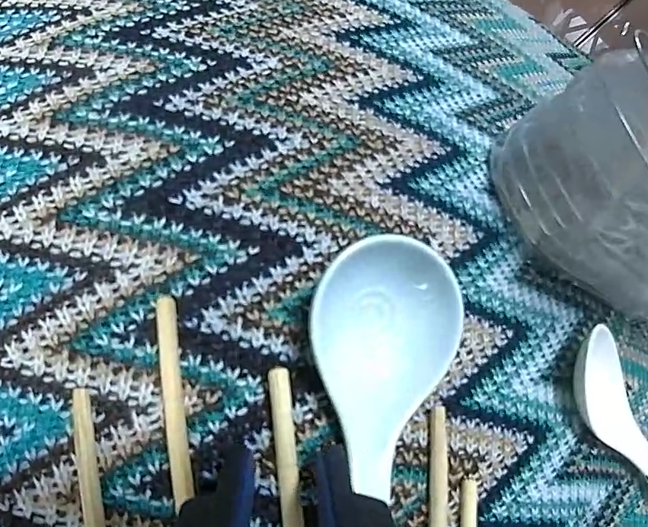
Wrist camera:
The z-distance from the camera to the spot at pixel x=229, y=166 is 5.9 in.
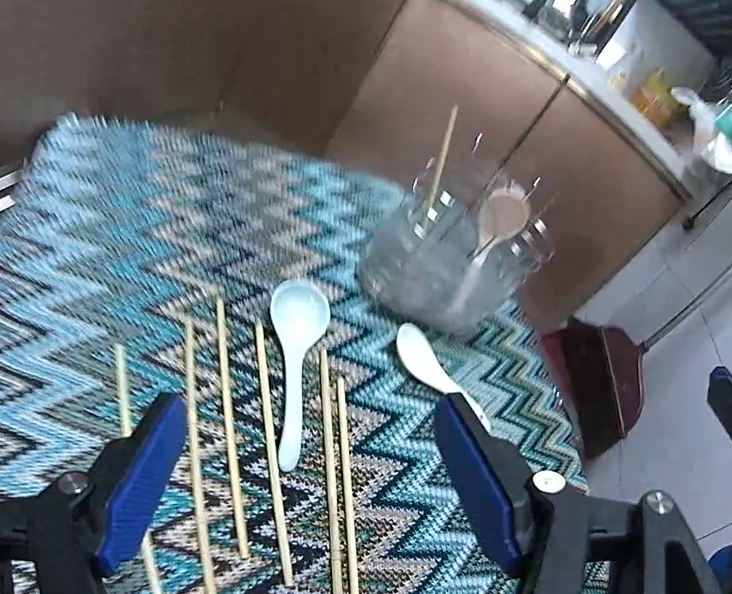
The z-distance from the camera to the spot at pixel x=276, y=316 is 12.6 in.
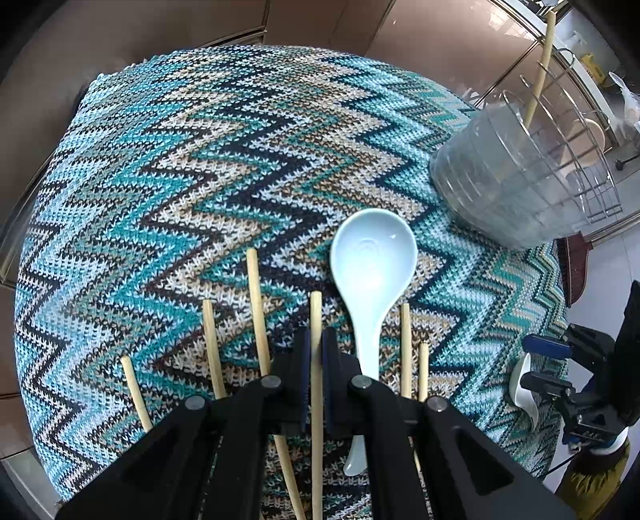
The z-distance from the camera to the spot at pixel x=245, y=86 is 6.0 in.
